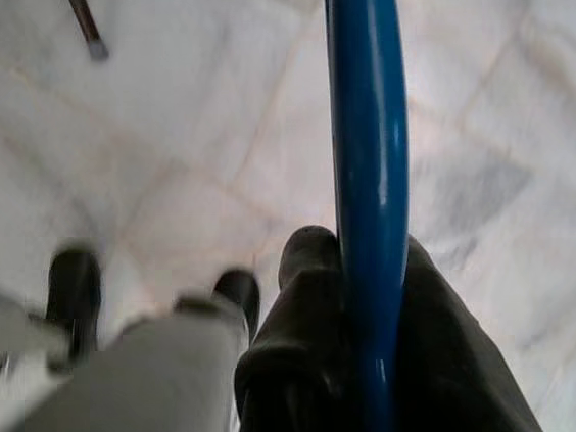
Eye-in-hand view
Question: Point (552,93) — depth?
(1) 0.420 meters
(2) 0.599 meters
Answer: 2

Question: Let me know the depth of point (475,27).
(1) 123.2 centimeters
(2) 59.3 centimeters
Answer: 2

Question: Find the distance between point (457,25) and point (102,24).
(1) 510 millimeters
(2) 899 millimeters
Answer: 1

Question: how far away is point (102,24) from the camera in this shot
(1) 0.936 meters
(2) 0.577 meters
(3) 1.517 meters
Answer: 2

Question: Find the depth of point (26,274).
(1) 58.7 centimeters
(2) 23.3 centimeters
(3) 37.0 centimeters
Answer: 1

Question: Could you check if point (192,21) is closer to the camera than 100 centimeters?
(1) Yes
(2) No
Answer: 1

